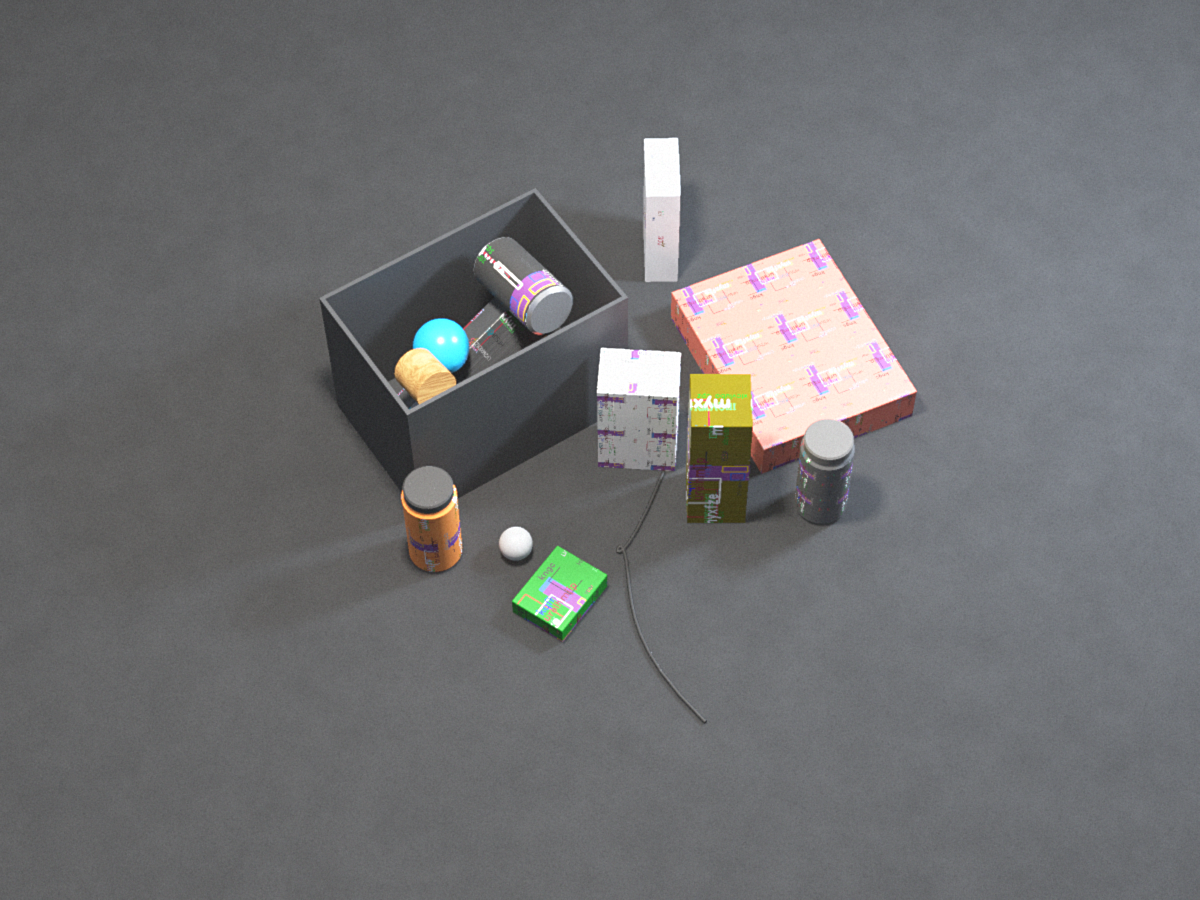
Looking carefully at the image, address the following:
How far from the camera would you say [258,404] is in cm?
296.2

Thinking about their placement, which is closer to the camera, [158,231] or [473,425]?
[473,425]

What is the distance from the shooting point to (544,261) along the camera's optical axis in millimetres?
2952

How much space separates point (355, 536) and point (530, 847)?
0.459 meters

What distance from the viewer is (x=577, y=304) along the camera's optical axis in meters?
2.923

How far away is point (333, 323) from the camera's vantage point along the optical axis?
2777 millimetres

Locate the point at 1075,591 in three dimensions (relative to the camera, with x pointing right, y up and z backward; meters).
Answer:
(0.560, -0.167, -2.804)

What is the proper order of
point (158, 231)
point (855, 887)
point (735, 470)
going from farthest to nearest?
point (158, 231) → point (735, 470) → point (855, 887)

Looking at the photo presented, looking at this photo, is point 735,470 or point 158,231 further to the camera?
point 158,231

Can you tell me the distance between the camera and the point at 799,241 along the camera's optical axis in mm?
3101

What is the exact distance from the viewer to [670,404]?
2784 millimetres

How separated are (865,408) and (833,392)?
0.146 feet

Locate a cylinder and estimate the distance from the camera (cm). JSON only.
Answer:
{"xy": [422, 375], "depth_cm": 273.8}

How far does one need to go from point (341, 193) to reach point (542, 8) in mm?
425

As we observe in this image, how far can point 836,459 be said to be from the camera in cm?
274.2

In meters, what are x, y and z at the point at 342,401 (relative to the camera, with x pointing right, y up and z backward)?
(-0.317, 0.060, -2.927)

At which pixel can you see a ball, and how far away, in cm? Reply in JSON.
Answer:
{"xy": [515, 543], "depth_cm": 280.3}

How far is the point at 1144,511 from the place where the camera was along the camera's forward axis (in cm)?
286.5

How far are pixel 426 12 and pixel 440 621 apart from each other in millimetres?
982
